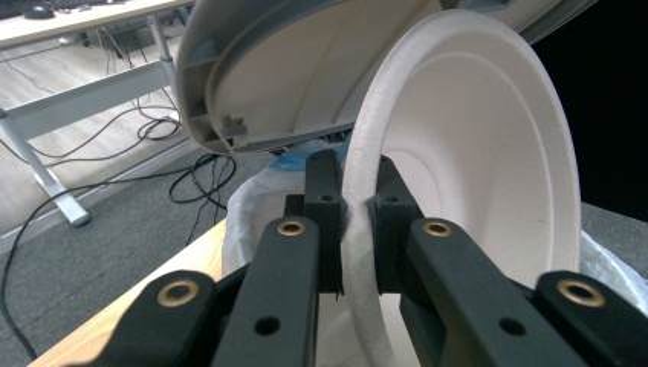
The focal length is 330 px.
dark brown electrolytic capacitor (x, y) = Not in frame
depth of the point at (434, 179) = 0.198 m
distance from camera to the white paper plate located at (476, 153) = 0.191 m
the point at (436, 187) depth value = 0.199 m
